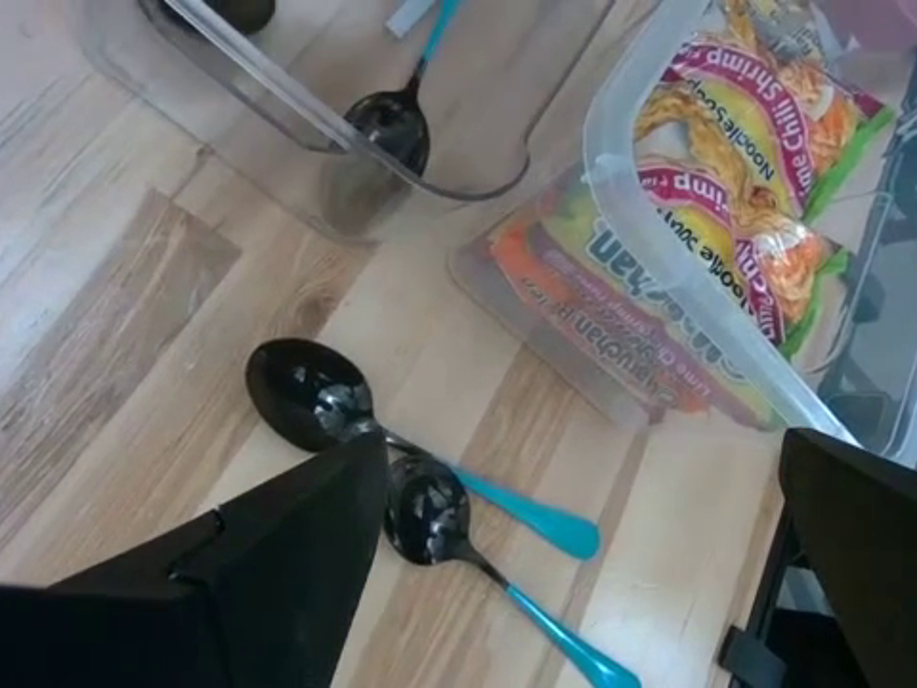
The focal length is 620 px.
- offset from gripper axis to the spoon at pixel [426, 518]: Left: 59 millimetres and down: 104 millimetres.
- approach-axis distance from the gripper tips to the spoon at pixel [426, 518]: 129 millimetres.
